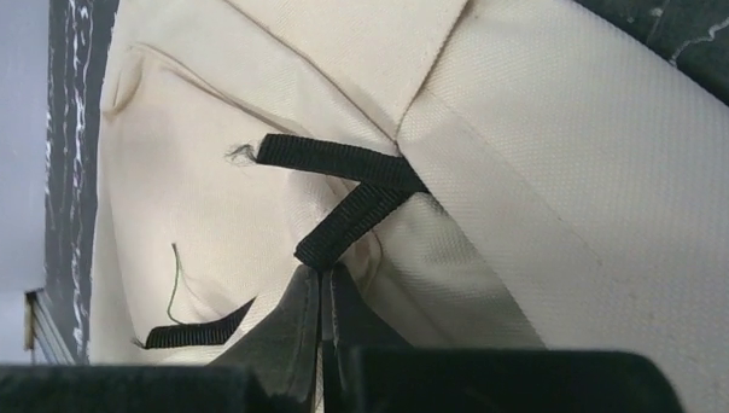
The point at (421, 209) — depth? About 0.152 metres.
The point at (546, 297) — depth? About 0.125 metres.
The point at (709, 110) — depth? About 0.112 metres.
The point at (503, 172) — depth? About 0.131 metres.
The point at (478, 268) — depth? About 0.146 metres.
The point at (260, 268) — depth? About 0.187 metres.
